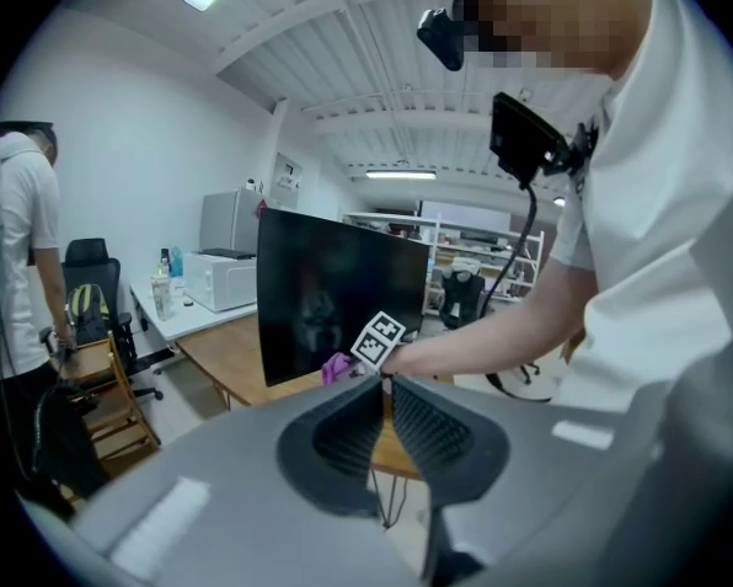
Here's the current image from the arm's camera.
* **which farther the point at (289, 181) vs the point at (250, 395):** the point at (289, 181)
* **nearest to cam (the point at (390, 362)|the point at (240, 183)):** the point at (390, 362)
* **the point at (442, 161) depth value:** 2.5 meters
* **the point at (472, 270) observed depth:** 1.7 meters
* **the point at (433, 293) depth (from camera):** 3.3 meters
